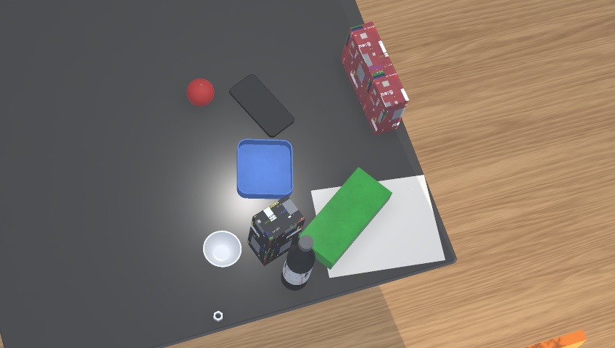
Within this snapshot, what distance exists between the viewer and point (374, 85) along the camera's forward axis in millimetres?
2851

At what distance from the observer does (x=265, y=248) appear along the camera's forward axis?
8.913ft

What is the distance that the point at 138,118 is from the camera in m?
2.906

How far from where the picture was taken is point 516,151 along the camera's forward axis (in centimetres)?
371.4

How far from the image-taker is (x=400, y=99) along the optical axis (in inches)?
111.59

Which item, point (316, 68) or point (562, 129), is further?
point (562, 129)

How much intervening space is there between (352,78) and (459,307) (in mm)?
849

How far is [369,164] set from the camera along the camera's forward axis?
9.611ft

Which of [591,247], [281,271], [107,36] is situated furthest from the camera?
[591,247]

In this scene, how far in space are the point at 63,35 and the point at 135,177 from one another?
399 mm

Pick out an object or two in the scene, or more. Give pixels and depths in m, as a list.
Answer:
- box (373, 78): 2.847 m
- bowl (222, 249): 2.801 m

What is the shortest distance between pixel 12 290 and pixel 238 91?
0.691m

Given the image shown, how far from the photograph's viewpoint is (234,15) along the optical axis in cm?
304.3

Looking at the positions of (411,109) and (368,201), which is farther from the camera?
(411,109)

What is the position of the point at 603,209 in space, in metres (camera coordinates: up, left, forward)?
(-0.102, -0.860, 3.674)

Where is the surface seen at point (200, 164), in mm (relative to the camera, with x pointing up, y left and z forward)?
(21, 244, 2879)

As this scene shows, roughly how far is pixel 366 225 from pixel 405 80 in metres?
1.004

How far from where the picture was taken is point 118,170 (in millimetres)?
2850
